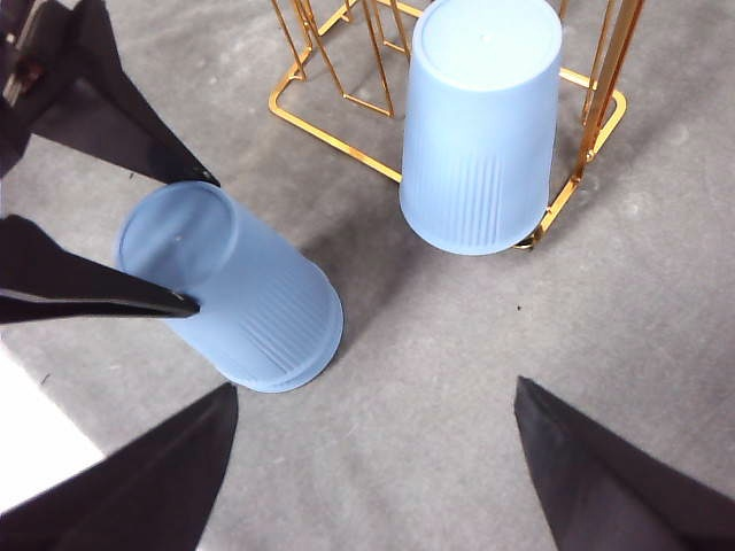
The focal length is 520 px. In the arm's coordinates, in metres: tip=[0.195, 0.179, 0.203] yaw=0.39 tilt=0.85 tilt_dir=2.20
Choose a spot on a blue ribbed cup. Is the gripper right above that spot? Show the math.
Blue ribbed cup: pixel (267, 326)
Spot straight below the gripper: (458, 468)
Gap right in the image ≈ -0.079 m
Gap up in the image ≈ 0.056 m
Image right, in the arm's axes = (cos(yaw), sin(yaw)) = (cos(0.39), sin(0.39)) = (0.925, 0.380)
Image up, in the arm's axes = (-sin(yaw), cos(yaw)) = (-0.380, 0.925)
Move = gap right × image right + gap up × image up = -0.079 × (0.925, 0.380) + 0.056 × (-0.380, 0.925) = (-0.094, 0.022) m
Goal = tip + move = (0.195, 0.179) + (-0.094, 0.022) = (0.101, 0.201) m
Distance to move = √((-0.094)² + 0.022²) = 0.097 m
Lined up (within 0.02 m)? 0.097 ≥ 0.02, so no
